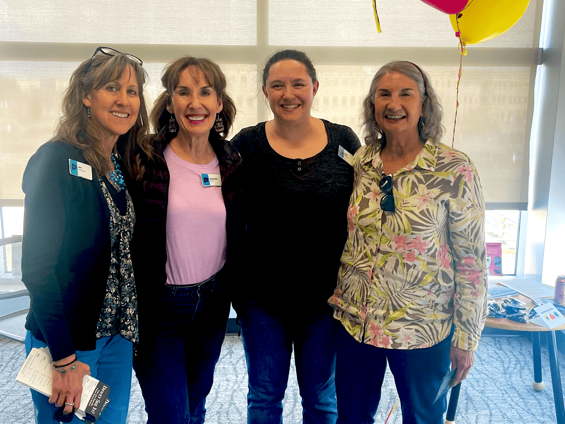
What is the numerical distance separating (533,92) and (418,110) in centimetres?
216

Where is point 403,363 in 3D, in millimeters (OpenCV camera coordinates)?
(407, 508, 1469)

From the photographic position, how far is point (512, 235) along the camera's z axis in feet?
11.5

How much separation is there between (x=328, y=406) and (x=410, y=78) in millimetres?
1303

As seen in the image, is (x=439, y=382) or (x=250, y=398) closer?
(x=439, y=382)

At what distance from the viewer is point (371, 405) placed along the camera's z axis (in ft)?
5.22

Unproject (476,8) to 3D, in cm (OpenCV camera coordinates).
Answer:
(88, -93, 199)

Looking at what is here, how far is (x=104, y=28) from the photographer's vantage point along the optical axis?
3090 millimetres

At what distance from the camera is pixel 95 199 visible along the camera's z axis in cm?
136

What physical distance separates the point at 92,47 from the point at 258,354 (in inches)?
98.4

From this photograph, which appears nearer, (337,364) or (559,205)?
(337,364)

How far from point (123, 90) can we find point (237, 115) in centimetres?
184

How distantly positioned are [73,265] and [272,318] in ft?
2.44

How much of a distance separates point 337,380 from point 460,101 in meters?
2.37

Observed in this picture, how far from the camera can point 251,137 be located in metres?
1.76

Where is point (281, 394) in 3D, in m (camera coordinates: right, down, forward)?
(0.00, 0.74, 1.80)

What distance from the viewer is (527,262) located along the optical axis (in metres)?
3.33

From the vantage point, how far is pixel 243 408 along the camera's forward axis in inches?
99.4

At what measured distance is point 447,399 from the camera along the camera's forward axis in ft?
8.35

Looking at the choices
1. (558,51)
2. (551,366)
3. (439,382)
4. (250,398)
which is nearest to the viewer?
(439,382)

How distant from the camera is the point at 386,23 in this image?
3079 millimetres

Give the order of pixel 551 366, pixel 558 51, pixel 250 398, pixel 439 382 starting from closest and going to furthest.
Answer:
pixel 439 382 → pixel 250 398 → pixel 551 366 → pixel 558 51
